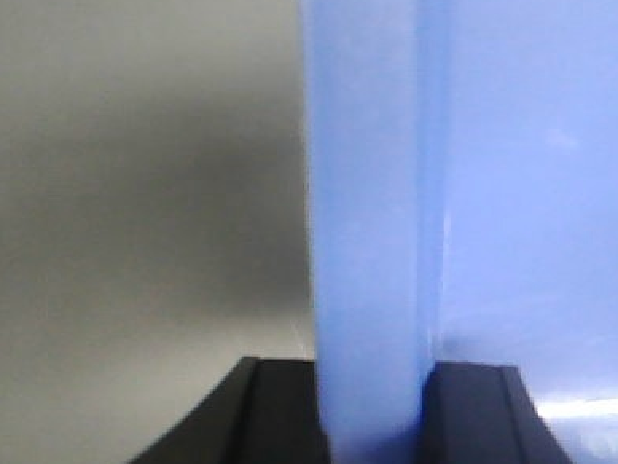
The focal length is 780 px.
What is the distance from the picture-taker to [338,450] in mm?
99

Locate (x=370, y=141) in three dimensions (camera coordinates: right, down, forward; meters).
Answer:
(0.007, -0.010, 0.086)

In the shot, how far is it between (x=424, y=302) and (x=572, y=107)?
0.06m

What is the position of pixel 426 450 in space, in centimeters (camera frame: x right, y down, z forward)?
(1.5, 2.7, 9.8)

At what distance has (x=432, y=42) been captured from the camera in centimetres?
12.5

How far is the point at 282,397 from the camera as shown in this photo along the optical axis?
0.10 metres

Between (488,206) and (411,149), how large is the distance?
0.06 meters

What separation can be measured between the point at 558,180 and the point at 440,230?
2.2 centimetres

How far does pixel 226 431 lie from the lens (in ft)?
0.30

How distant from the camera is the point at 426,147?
0.297 feet

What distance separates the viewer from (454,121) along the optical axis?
13.5 cm

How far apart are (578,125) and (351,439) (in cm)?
7.0

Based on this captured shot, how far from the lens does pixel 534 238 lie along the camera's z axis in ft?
0.46

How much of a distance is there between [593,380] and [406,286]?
0.07 metres

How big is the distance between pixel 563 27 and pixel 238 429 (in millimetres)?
84

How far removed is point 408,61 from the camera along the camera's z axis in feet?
0.27

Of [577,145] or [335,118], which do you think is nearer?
[335,118]

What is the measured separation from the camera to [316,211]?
8.9 centimetres

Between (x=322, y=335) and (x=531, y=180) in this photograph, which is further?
(x=531, y=180)

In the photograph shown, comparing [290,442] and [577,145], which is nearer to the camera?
[290,442]

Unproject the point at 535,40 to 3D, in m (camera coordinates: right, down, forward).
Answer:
(0.038, -0.032, 0.130)
